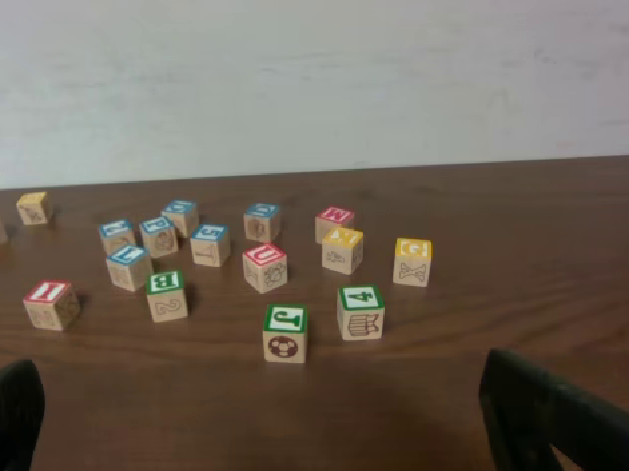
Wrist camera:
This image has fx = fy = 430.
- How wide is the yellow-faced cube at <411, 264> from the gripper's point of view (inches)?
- 1.2 inches
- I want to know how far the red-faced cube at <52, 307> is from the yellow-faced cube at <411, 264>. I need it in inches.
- 12.1 inches
